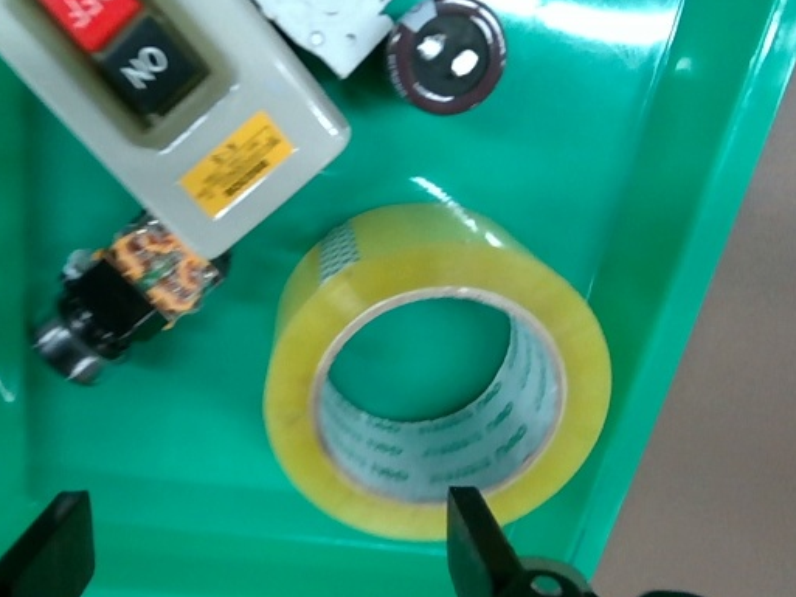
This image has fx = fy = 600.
The along-axis distance from the fingertips to the tape seen at 370,469 works out to 5.3 centimetres.
In the end effector frame, the vertical misalignment between the approach axis and the green tray seen at 649,11 is 14.6 centimetres up.
Seen from the wrist camera, the green tray seen at 649,11 is offset from the fingertips by 12.3 centimetres to the right.
Relative to the camera, the green tray seen at 649,11 sits at a depth of 19.8 centimetres.
